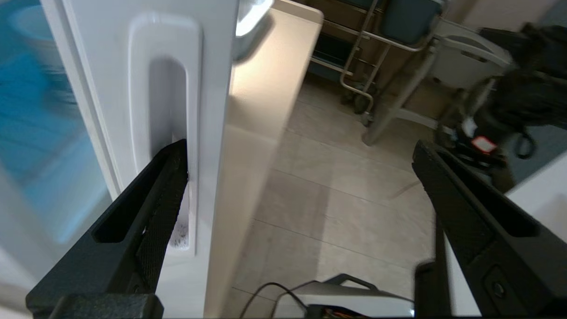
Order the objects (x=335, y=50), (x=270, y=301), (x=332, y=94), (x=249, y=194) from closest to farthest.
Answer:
(x=249, y=194) < (x=270, y=301) < (x=335, y=50) < (x=332, y=94)

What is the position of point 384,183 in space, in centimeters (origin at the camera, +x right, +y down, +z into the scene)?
(60.4, 14.5, 183.3)

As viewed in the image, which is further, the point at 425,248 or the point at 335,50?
the point at 335,50

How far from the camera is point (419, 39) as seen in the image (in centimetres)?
146.9

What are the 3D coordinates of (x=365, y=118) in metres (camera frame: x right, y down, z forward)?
(0.555, -0.277, 2.072)

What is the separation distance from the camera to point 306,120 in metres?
1.973

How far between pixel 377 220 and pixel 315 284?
0.611 metres

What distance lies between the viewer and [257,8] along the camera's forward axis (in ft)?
2.307

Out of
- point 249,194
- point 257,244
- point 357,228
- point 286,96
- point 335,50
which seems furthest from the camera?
point 335,50

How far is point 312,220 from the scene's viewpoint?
1.507 m

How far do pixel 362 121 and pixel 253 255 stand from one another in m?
1.261

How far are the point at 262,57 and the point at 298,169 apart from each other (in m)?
1.058

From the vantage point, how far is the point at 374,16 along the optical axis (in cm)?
161.9

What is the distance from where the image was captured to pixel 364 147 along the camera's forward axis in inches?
78.15

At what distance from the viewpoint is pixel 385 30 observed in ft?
5.039

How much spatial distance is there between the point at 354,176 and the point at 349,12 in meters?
0.922

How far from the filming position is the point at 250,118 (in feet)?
1.758

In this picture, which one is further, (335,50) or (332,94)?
(332,94)

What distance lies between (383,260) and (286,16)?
47.37 inches

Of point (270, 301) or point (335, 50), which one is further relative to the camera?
point (335, 50)

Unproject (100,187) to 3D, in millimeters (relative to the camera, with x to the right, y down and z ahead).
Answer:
(-202, 31, 329)

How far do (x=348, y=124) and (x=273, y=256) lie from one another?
3.677ft

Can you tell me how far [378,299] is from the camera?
1092mm
